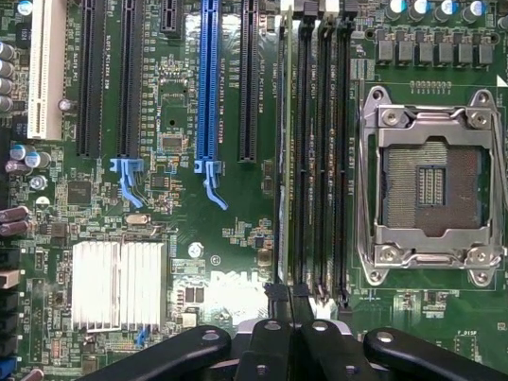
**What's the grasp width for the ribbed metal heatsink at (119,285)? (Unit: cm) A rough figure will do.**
5 centimeters.

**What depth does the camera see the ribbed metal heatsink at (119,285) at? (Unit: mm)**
186 millimeters.

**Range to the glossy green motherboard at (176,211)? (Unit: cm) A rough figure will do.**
20 centimeters.

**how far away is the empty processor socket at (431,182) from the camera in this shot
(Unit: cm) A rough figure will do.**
19 centimeters.

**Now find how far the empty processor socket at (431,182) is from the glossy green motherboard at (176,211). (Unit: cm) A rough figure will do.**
13 centimeters.

